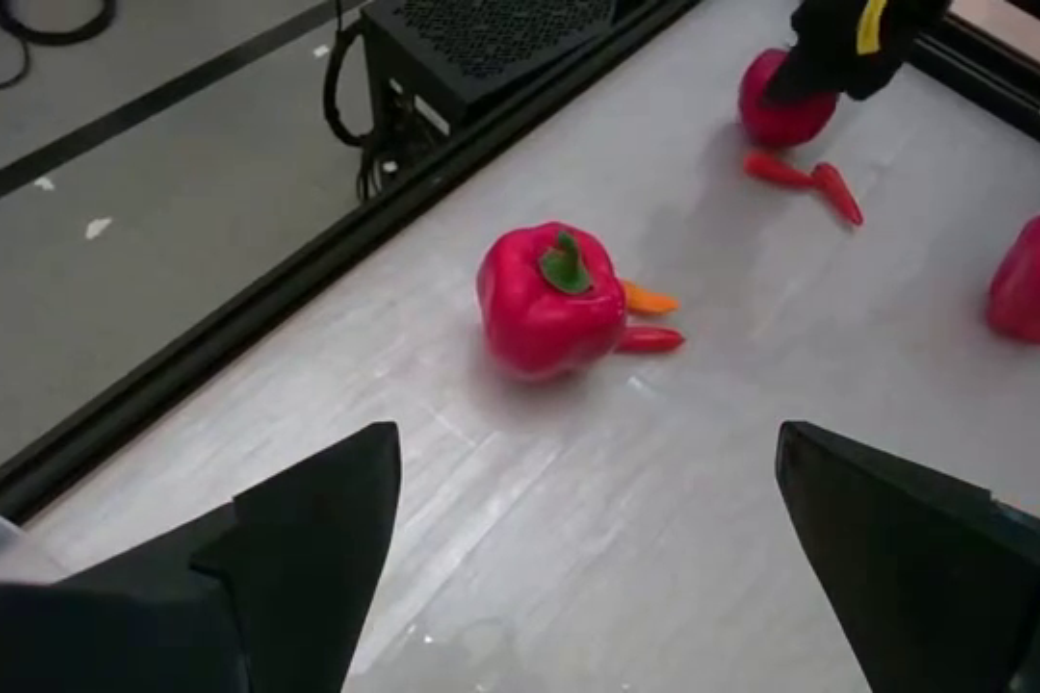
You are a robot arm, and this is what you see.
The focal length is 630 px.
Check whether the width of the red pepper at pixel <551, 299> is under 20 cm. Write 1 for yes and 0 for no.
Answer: 1
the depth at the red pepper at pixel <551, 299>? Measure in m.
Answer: 0.291 m
